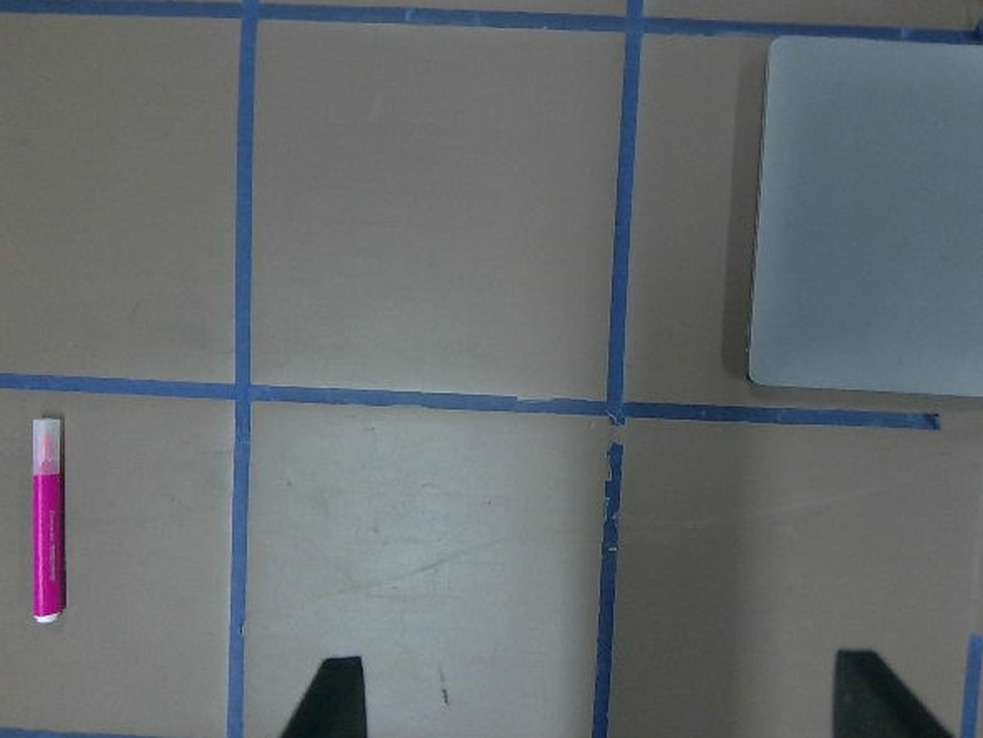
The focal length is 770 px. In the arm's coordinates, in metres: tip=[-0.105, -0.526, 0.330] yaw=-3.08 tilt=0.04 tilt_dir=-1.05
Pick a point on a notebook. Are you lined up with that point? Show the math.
Notebook: pixel (907, 233)
Spot straight below the gripper: (565, 449)
Offset right in the image: about 0.211 m
Offset up in the image: about 0.133 m
Image right, in the arm's axes = (cos(yaw), sin(yaw)) = (cos(-3.08), sin(-3.08)) = (-0.998, -0.062)
Image up, in the arm's axes = (-sin(yaw), cos(yaw)) = (0.062, -0.998)
Move = offset right * image right + offset up * image up = 0.211 * (-0.998, -0.062) + 0.133 * (0.062, -0.998) = (-0.202, -0.146) m
Target = tip + move = (-0.105, -0.526) + (-0.202, -0.146) = (-0.307, -0.672) m
Length of the move = sqrt((-0.202)^2 + (-0.146)^2) = 0.249 m
Lined up (within 0.02 m)? 0.249 >= 0.02, so no
